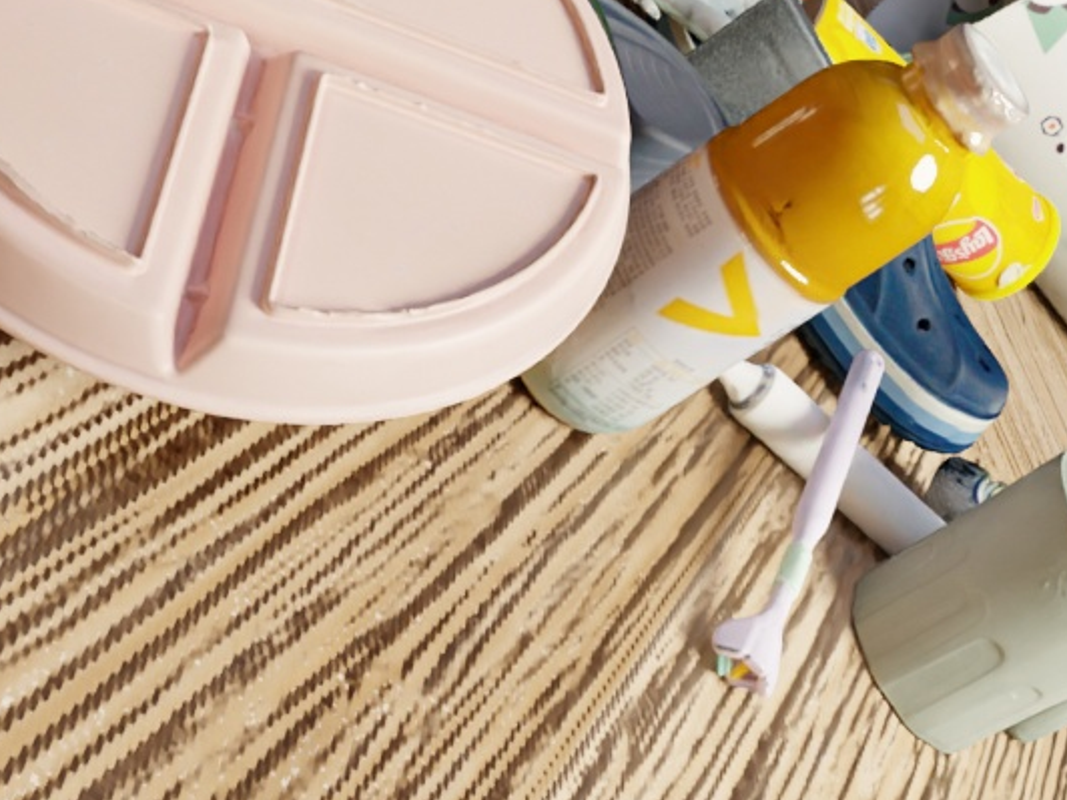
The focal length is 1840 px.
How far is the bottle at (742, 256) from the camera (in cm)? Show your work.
Endpoints: (526, 384), (1002, 66)
Physical span ≈ 18.9 cm
Span in the image = √((1002 − 526)² + (384 − 66)²) = 572 px
Depth = focal length × physical span ÷ span in the image = 1840 × 18.9 ÷ 572 = 60.8 cm
